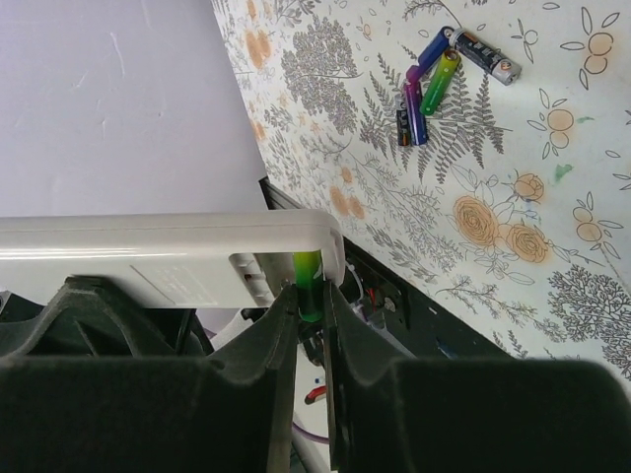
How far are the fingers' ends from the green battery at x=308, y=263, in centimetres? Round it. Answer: 2cm.
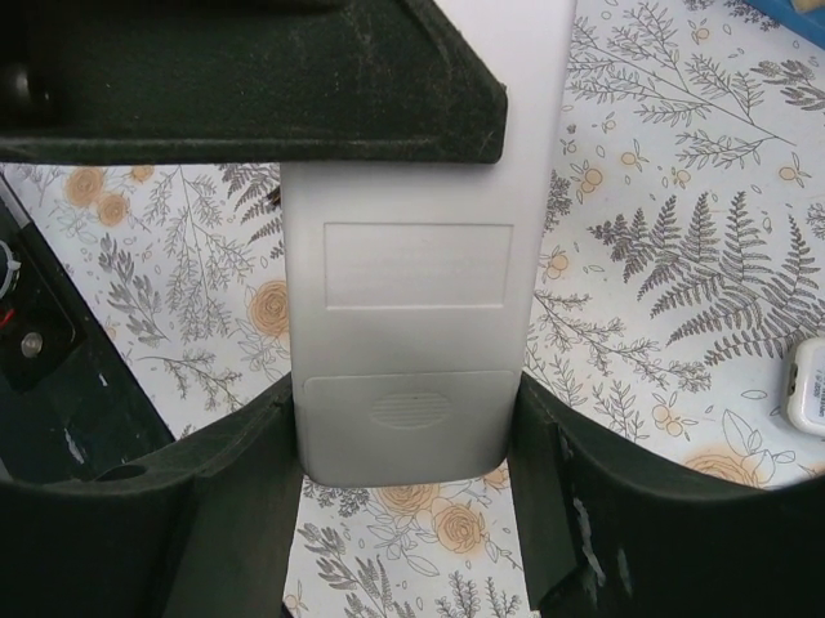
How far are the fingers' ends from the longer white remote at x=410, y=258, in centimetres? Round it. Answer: 6cm.
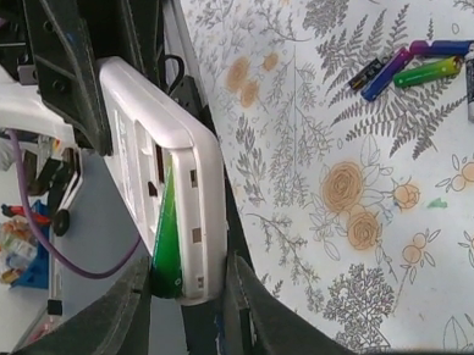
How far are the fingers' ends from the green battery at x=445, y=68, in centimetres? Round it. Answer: 24cm.
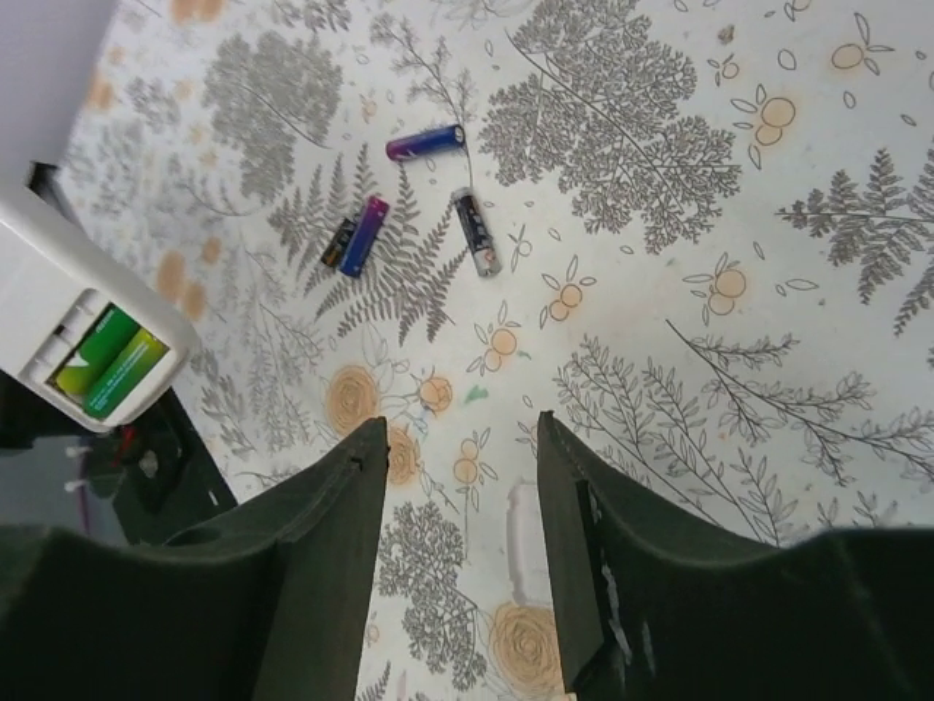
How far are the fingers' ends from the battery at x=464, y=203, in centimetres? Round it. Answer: 14cm.
